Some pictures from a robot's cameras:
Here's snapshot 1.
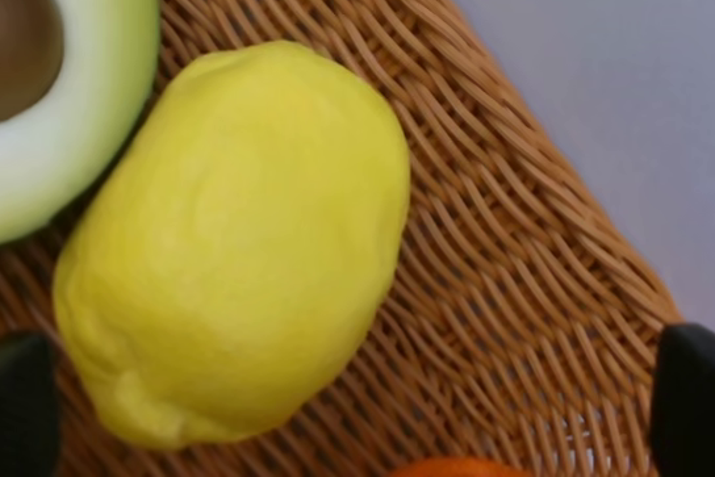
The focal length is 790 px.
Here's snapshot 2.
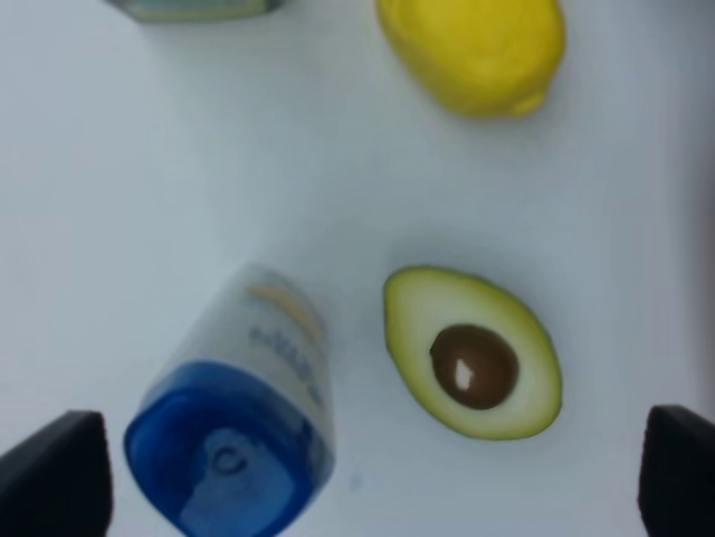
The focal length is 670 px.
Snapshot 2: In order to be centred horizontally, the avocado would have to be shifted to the left.
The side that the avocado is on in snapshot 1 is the left.
